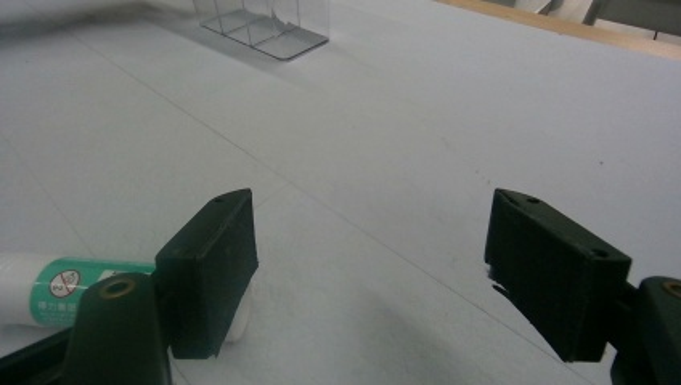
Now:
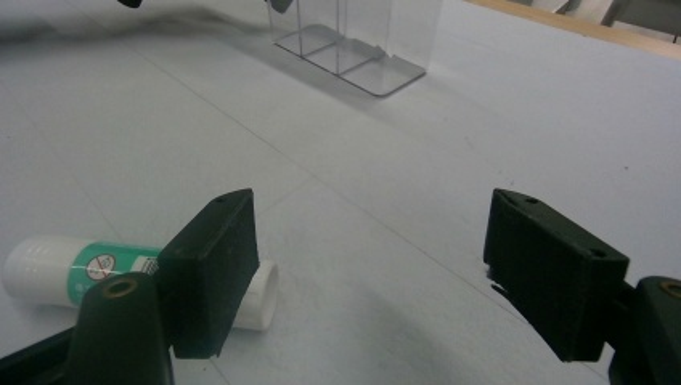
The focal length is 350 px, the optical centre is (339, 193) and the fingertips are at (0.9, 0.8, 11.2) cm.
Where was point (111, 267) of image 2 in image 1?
[76, 282]
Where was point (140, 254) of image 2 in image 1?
[106, 268]
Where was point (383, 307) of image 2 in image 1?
[357, 312]
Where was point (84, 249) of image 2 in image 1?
[48, 265]
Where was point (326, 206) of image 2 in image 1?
[302, 212]
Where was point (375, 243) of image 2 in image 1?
[350, 247]
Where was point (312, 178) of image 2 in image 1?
[288, 185]
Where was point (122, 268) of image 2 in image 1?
[88, 283]
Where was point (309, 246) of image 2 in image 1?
[284, 253]
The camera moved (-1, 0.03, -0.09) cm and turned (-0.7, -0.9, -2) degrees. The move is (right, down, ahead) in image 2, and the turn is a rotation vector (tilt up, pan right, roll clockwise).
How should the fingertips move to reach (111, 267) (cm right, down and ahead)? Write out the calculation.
Match in image 1: (76, 282)
Lens distortion: small
Without the rotation = (76, 282) rotated by (0.7, 0.9, 2) degrees = (82, 267)
Shift in x = 82 - 111 = -29 px
Pixels from centre = 82 - 339 = -257 px
Depth = (focal length * move right - pixels from centre * move ahead) / shift = (350 * (-1) - (-257) * (-0.09)) / (-29) = (-350 - 23.13) / (-29) = -373.13 / (-29) = 12.9 cm
Right of the camera = (x - centre x) * depth / focal length = (111 - 339) * 12.9 / 350 = -8.4 cm
Down from the camera = (y - centre y) * depth / focal length = (267 - 193) * 12.9 / 350 = 2.7 cm
From the fingertips = (right, down, depth) - fingertips = (-8.4, 2.7, 12.9) - (0.9, 0.8, 11.2) = (-9.3, 1.9, 1.7) cm
Between the fingers? no
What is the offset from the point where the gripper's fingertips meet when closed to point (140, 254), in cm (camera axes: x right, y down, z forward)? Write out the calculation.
Match in image 1: (106, 268)
Lens distortion: small
Without the rotation = (106, 268) rotated by (0.7, 0.9, 2) degrees = (112, 255)
Shift in x = 112 - 140 = -28 px
Pixels from centre = 112 - 339 = -227 px
Depth = (focal length * move right - pixels from centre * move ahead) / shift = (350 * (-1) - (-227) * (-0.09)) / (-28) = (-350 - 20.43) / (-28) = -370.43 / (-28) = 13.2 cm
Right of the camera = (x - centre x) * depth / focal length = (140 - 339) * 13.2 / 350 = -7.5 cm
Down from the camera = (y - centre y) * depth / focal length = (254 - 193) * 13.2 / 350 = 2.3 cm
From the fingertips = (right, down, depth) - fingertips = (-7.5, 2.3, 13.2) - (0.9, 0.8, 11.2) = (-8.4, 1.5, 2.0) cm
Between the fingers? no
